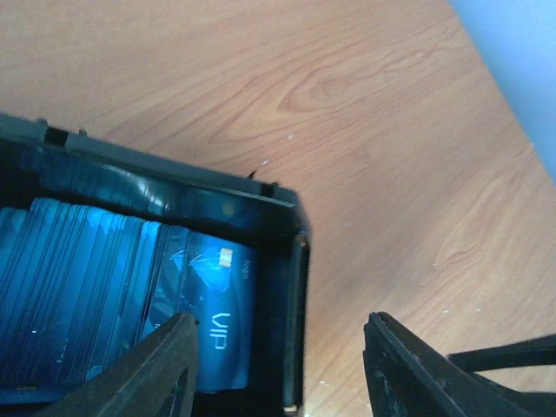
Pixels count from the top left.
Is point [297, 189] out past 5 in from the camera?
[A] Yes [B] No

A

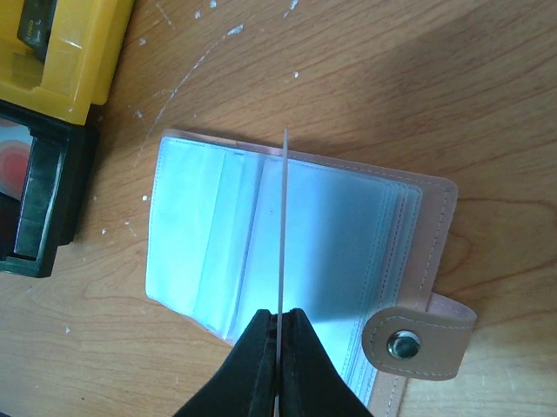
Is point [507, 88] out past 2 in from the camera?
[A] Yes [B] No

A

